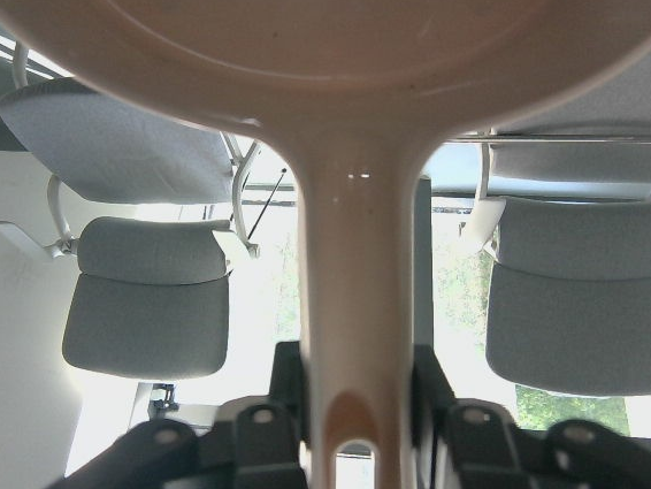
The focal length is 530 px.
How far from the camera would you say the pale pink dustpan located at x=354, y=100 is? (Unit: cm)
14.4 cm
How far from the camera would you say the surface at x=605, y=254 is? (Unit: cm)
114.6 cm
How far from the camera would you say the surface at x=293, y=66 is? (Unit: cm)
15.6 cm
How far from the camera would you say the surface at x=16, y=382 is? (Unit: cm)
150.8 cm
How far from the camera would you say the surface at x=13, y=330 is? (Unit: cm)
156.2 cm
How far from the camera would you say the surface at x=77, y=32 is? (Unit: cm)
13.4 cm
